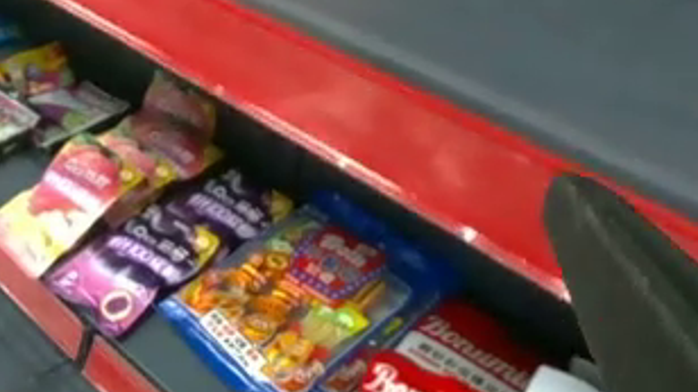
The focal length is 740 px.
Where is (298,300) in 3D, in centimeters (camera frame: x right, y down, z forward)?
(-4.8, 9.8, 69.5)

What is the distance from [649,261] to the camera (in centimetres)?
11.7

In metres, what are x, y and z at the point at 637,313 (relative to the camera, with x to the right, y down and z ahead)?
(0.039, 0.017, 0.112)

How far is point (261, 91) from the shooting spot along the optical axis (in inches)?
13.08

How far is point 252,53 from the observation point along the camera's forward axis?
0.330 metres

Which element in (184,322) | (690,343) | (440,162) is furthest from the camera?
(184,322)

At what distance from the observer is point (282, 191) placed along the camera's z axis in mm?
857

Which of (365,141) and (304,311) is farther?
(304,311)

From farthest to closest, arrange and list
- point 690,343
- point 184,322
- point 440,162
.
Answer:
point 184,322, point 440,162, point 690,343

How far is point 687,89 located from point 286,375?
414 millimetres

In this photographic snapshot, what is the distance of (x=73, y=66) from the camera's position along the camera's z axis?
103.9 cm

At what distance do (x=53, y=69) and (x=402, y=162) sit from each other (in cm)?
82.3

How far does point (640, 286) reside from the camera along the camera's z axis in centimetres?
11.2

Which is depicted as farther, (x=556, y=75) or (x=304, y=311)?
(x=304, y=311)

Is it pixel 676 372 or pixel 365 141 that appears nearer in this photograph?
pixel 676 372

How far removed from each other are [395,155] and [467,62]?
51mm

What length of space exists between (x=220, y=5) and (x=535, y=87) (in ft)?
0.453

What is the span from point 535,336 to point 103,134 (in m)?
0.549

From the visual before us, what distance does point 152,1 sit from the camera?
0.356 meters

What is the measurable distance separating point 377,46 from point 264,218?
49.6 cm

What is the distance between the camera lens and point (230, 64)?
33.9cm

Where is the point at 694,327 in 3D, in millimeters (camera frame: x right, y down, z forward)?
(42, 17, 103)

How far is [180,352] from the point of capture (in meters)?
0.667
